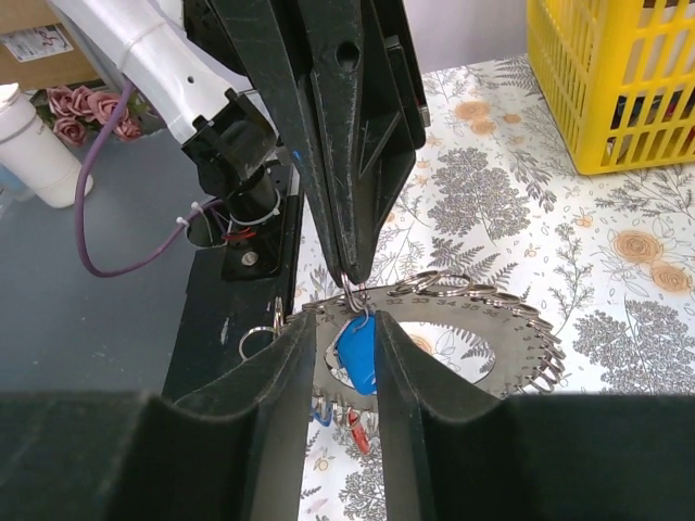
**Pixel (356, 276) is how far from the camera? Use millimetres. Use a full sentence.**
Pixel (356, 276) sits 158 millimetres from the camera.

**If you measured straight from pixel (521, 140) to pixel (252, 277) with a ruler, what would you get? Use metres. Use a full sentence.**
Pixel (252, 277) lies at a distance from pixel (521, 140) of about 0.360 metres.

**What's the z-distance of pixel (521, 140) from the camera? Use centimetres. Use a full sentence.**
Relative to the camera, pixel (521, 140) sits at a depth of 51.6 centimetres.

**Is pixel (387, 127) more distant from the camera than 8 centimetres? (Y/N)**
Y

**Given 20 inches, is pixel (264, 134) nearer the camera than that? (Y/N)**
Y

